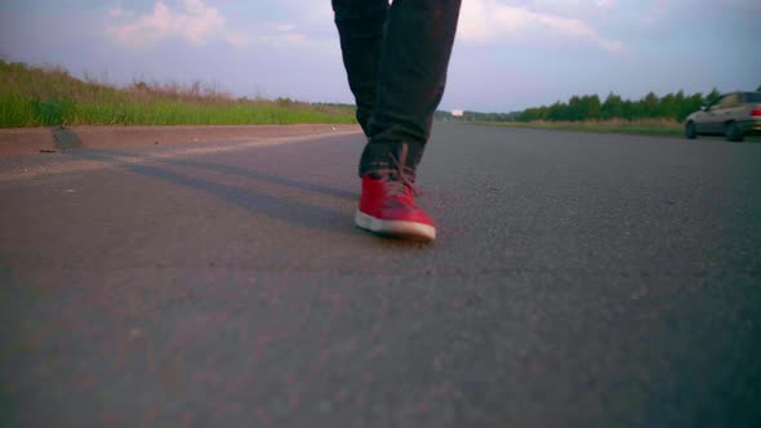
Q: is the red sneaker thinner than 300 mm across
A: Yes
